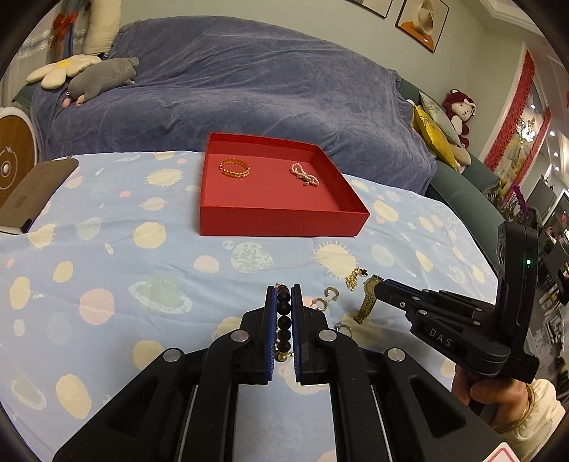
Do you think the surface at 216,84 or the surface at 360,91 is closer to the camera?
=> The surface at 216,84
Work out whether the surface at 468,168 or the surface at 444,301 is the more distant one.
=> The surface at 468,168
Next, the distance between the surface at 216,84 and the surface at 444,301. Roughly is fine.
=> 1222 millimeters
